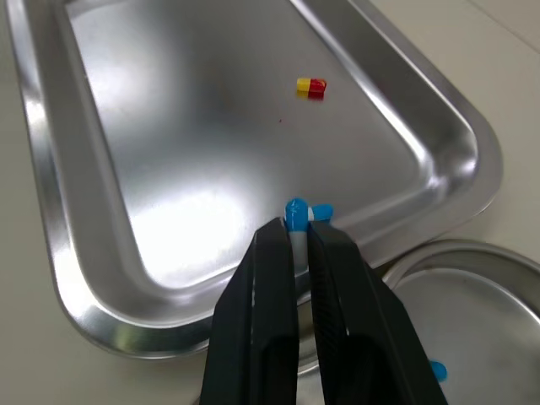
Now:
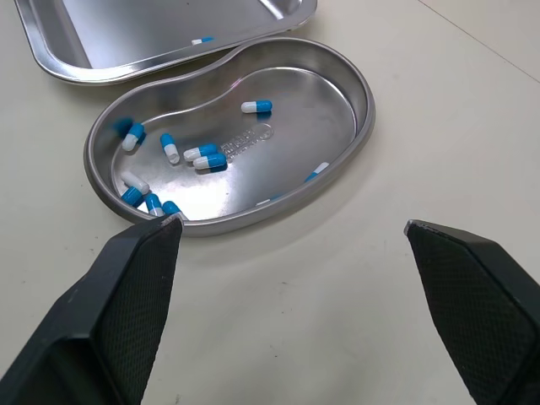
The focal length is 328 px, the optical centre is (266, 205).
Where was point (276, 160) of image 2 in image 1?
out of view
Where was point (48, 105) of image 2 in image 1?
hidden
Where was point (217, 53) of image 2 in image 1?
hidden
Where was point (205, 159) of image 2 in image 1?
out of view
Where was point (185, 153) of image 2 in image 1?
out of view
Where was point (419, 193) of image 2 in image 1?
out of view
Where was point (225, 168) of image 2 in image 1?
out of view
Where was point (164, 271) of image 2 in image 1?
on the gripper
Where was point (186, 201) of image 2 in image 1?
out of view
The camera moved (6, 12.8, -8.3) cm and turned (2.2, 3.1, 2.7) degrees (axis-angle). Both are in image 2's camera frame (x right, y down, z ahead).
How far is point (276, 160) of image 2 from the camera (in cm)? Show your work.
Match in image 1: out of view, so can't triangulate
Depth ~ 21.1 cm
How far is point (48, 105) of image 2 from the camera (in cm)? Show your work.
Match in image 1: hidden, so can't triangulate
Depth ~ 22.6 cm
